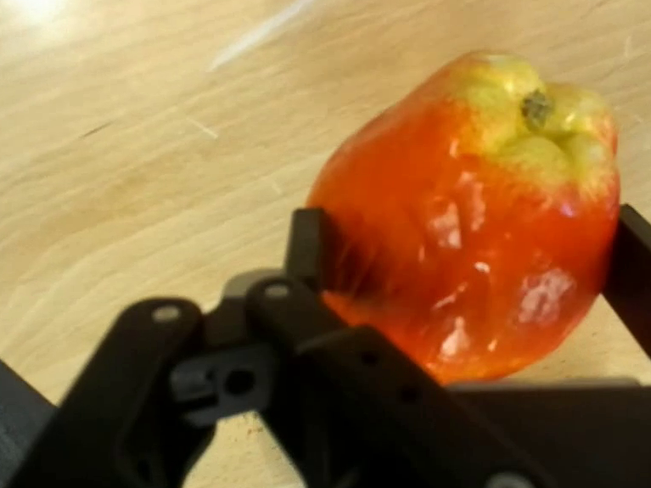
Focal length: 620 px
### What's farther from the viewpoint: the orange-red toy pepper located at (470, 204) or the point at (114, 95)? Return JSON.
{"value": "point at (114, 95)"}

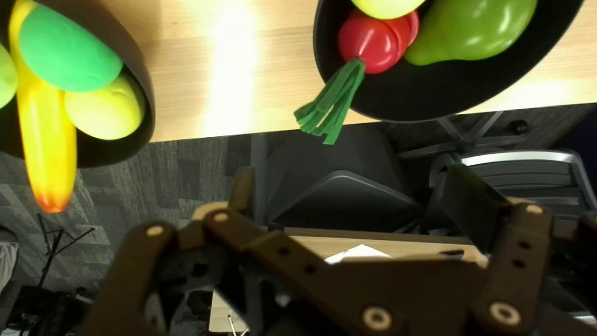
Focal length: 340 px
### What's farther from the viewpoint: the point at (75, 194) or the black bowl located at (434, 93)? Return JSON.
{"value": "point at (75, 194)"}

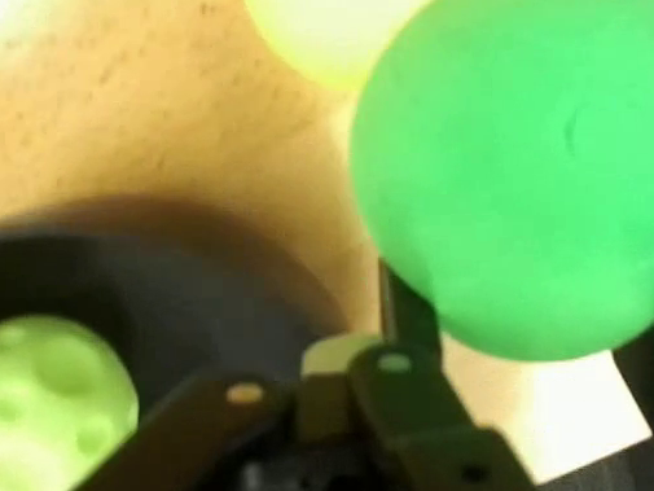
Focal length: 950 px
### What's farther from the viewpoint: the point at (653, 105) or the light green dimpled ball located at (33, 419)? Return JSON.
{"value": "light green dimpled ball located at (33, 419)"}

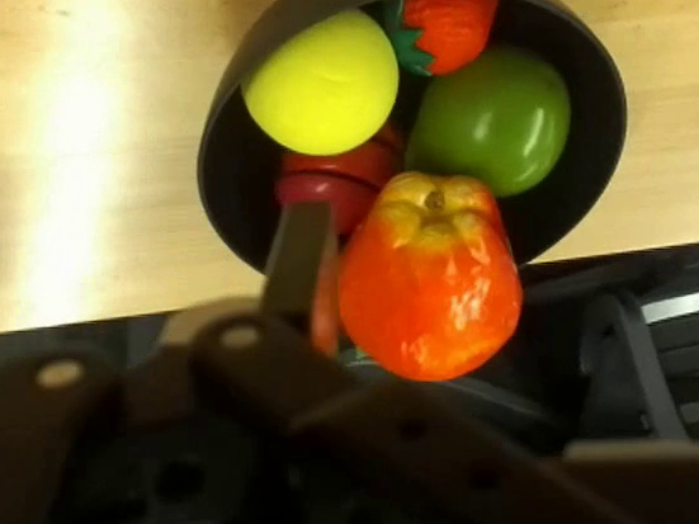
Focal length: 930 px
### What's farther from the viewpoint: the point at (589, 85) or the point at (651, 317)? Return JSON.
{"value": "point at (651, 317)"}

